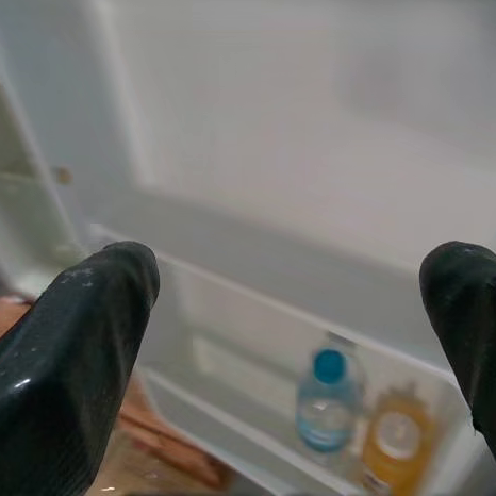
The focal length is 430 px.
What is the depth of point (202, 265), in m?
0.338
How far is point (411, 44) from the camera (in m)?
0.230
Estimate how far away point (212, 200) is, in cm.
38.4
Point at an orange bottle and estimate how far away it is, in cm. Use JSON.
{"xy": [399, 442], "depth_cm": 38.7}
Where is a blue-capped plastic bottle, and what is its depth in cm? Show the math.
Location: (328, 395)
Edge pixels: (297, 399), (357, 402)
Span in pixels = √((357 - 297)² + (402 - 399)²) = 60 px
Real span ≈ 6.2 cm
Depth = focal length · real span / span in pixels = 430 · 6.2 / 60 = 44.4 cm
